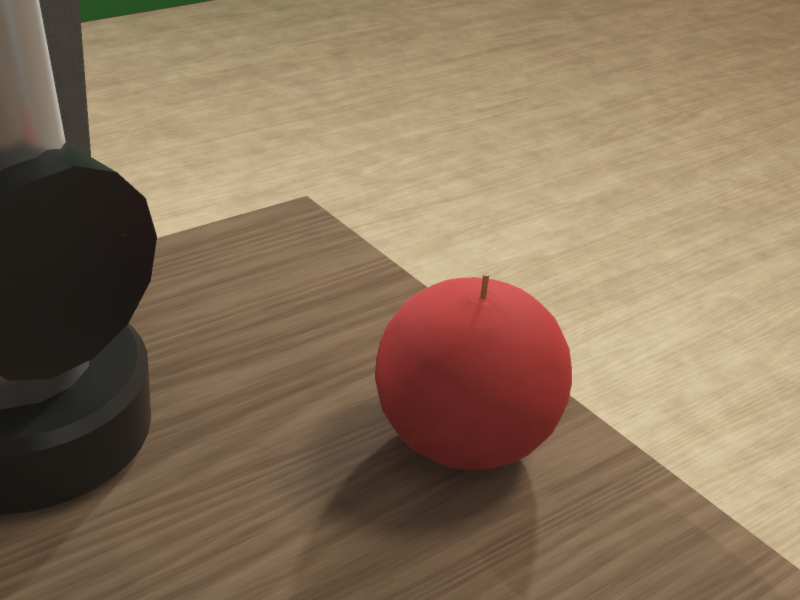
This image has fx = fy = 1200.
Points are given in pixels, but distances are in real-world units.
- the point at (33, 281) → the point at (505, 269) length: 181.7 centimeters
- more remote of the point at (481, 302) and the point at (327, 68): the point at (327, 68)
- the point at (33, 281) observed depth: 39.3 centimeters
- relative depth the point at (109, 71) wrt the point at (409, 438): 234.2 centimeters
- farther target (the point at (505, 269), the point at (151, 313)): the point at (505, 269)
